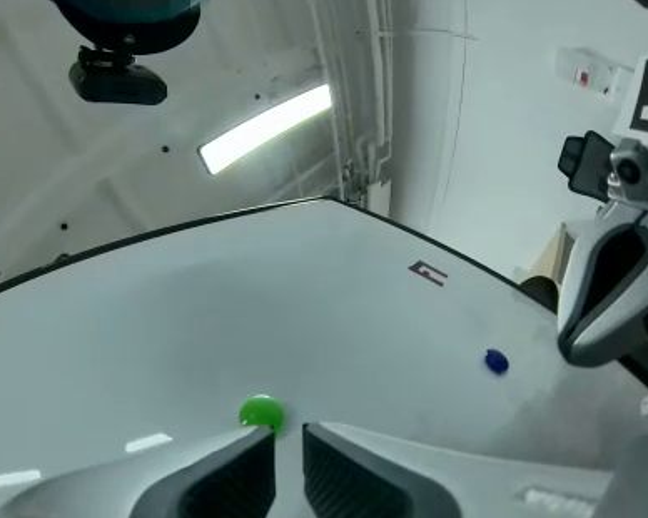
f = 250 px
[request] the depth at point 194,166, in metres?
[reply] 2.2 m.
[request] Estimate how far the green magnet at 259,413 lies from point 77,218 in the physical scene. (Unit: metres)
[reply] 2.4 m.
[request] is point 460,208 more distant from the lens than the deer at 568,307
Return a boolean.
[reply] There isn't a deer in this view.
